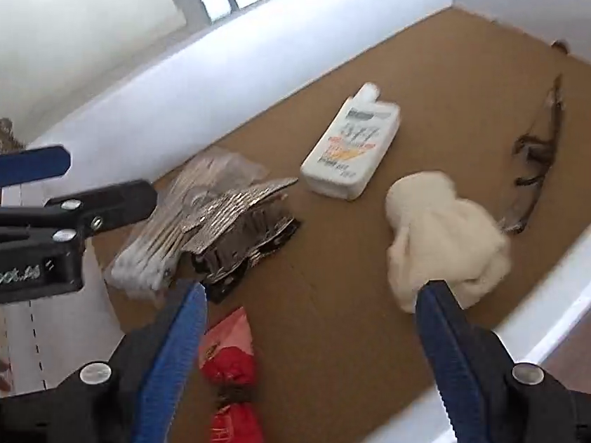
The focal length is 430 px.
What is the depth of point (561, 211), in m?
0.23
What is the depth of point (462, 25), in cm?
37.8
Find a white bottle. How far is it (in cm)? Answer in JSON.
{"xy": [353, 144], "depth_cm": 27.8}
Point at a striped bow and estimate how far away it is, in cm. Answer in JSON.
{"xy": [244, 229], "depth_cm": 25.0}
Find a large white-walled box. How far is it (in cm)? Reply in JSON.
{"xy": [272, 25], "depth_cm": 32.5}
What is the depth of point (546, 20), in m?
0.32
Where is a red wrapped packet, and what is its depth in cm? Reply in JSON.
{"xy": [234, 432], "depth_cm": 18.5}
